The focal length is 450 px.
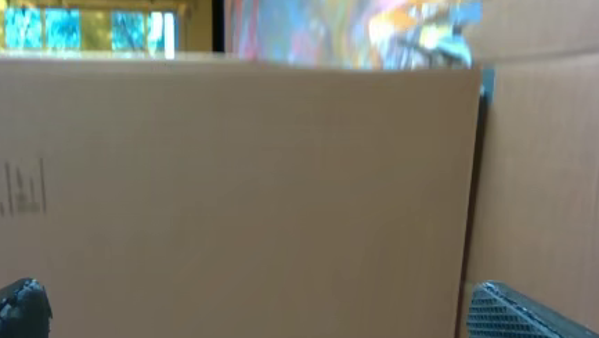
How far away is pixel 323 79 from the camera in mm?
509

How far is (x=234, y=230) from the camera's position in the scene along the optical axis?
501 millimetres

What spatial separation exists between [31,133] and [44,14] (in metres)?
2.088

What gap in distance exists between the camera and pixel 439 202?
60.4 cm

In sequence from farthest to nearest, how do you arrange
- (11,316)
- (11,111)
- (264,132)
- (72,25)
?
1. (72,25)
2. (264,132)
3. (11,111)
4. (11,316)

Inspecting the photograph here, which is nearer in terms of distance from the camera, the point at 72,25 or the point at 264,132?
the point at 264,132

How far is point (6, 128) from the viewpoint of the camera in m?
0.395

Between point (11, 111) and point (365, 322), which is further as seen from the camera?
point (365, 322)

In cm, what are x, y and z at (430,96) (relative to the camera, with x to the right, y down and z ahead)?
(16.2, -9.1, 56.9)

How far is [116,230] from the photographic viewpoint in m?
0.451

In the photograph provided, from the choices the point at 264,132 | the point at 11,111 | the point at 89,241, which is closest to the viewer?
the point at 11,111

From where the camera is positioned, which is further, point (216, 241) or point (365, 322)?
point (365, 322)

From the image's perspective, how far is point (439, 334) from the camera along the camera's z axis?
646 mm

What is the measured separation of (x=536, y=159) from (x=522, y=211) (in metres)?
0.064

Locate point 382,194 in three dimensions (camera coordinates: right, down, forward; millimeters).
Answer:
(101, 31, 567)

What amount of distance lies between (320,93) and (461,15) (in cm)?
26.8

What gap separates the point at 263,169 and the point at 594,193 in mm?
340

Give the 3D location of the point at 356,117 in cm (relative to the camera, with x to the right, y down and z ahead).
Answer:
(6.6, -6.2, 53.4)

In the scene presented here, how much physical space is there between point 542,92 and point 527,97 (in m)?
0.020

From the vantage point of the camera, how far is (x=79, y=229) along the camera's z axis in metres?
0.436

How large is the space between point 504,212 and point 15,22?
2315mm

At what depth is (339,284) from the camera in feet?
1.865

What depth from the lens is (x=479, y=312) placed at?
97mm
